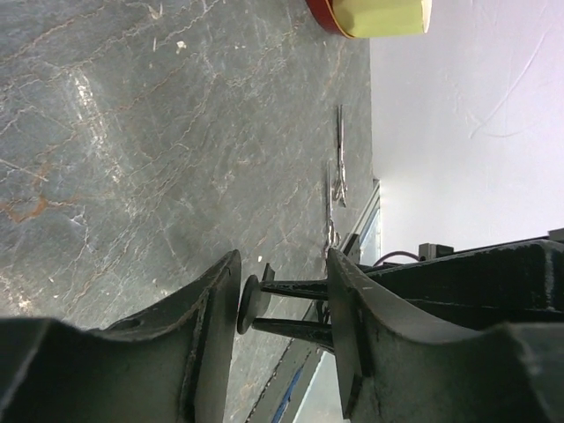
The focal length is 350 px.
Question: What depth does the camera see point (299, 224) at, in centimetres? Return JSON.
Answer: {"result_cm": 42.8}

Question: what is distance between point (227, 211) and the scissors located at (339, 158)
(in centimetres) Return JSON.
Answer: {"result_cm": 29.1}

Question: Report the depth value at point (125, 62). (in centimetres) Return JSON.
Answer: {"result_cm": 19.0}

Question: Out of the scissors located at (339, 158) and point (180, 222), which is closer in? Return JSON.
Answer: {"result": "point (180, 222)"}

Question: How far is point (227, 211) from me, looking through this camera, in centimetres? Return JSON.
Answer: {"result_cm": 29.1}

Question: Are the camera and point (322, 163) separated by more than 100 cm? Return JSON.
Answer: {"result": false}

